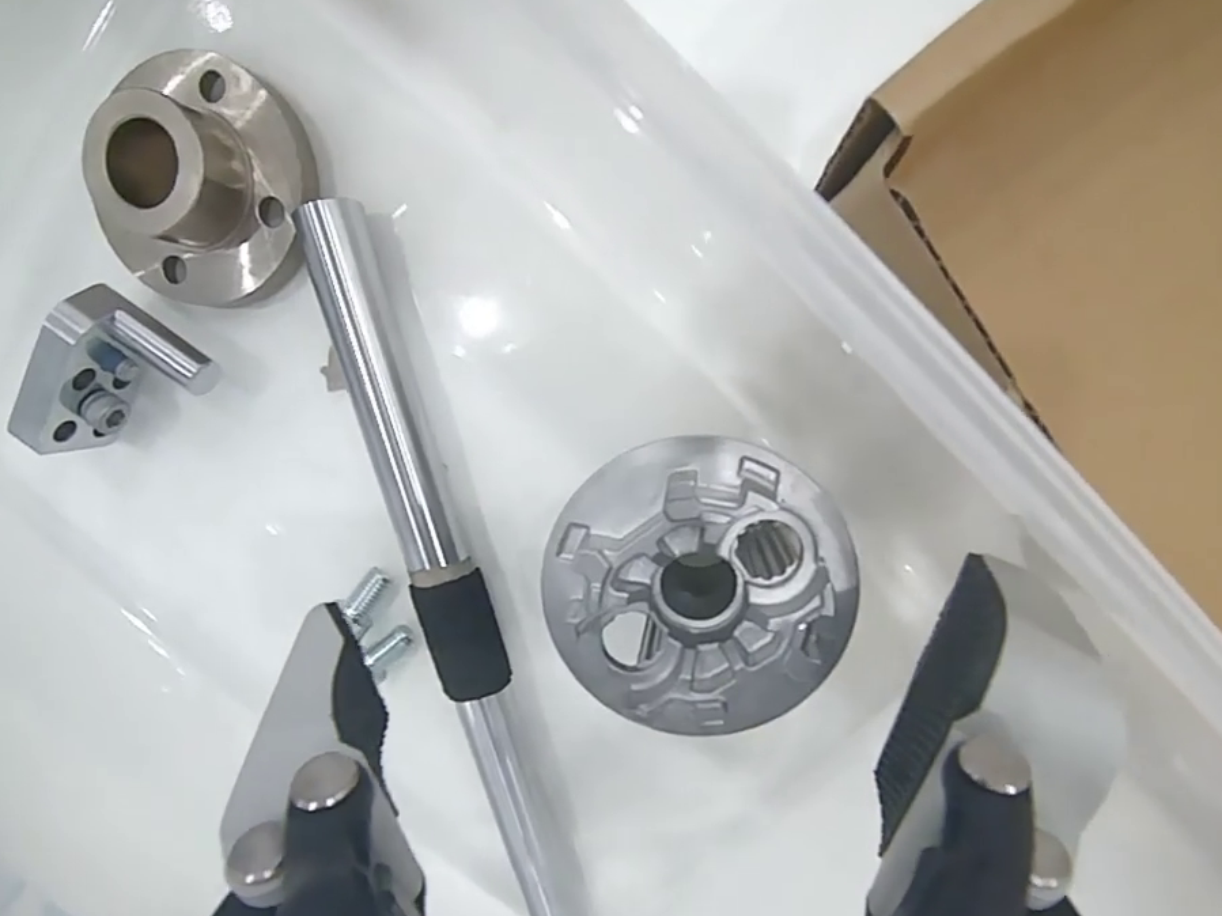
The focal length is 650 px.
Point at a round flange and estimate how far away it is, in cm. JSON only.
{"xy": [196, 156], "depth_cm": 13.6}
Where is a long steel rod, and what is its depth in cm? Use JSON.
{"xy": [329, 226], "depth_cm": 15.1}
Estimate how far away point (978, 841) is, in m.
0.071
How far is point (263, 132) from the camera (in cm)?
14.8
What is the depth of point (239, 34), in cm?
14.8
